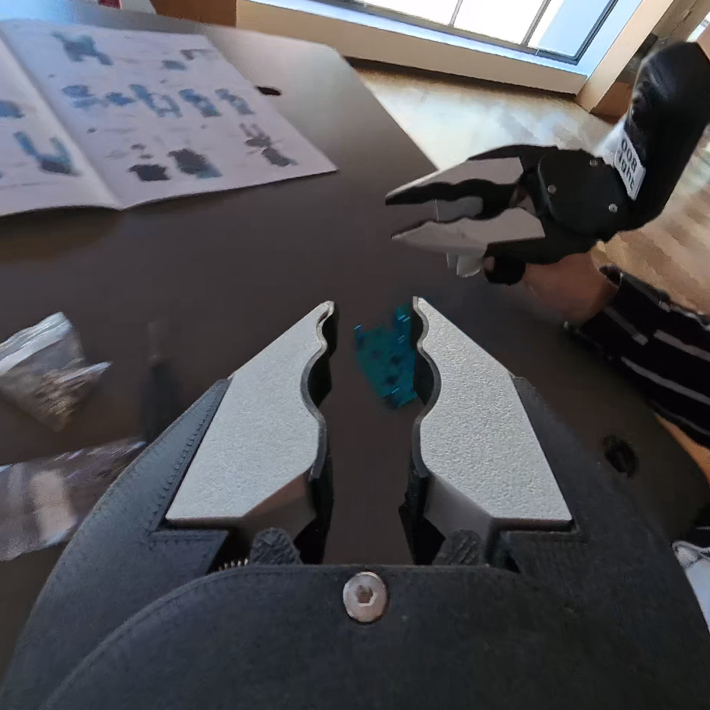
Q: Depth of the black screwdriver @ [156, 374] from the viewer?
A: 21.7 cm from the camera.
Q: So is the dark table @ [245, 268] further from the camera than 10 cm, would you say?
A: yes
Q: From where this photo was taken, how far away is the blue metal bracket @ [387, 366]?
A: It's roughly 26.2 cm from the lens.
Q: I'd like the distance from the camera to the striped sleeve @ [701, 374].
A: Maybe 29.9 cm.
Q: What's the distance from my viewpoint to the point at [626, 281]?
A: The camera is 30.5 cm from the point at [626, 281].
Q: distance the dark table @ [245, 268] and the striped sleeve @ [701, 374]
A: Straight line: 38.7 cm.
